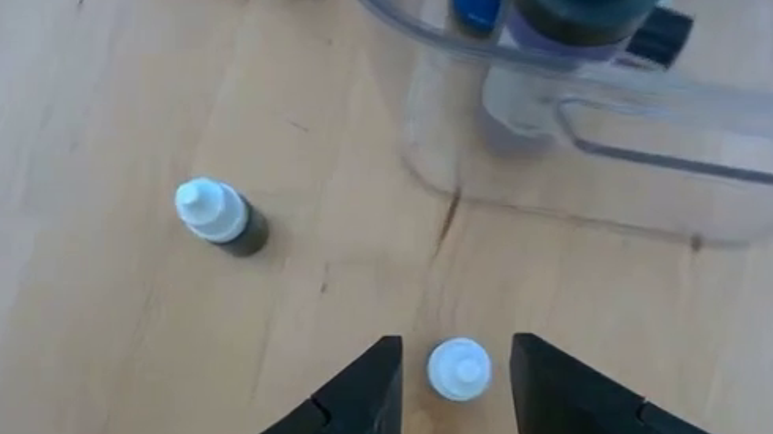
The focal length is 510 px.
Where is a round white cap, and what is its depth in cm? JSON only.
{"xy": [459, 365], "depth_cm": 16.5}
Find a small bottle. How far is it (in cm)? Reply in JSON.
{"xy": [218, 213], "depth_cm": 14.9}
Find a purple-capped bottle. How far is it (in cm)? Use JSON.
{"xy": [575, 16], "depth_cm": 10.5}
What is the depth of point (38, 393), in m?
0.179
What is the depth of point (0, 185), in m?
0.191
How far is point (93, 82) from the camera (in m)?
0.197
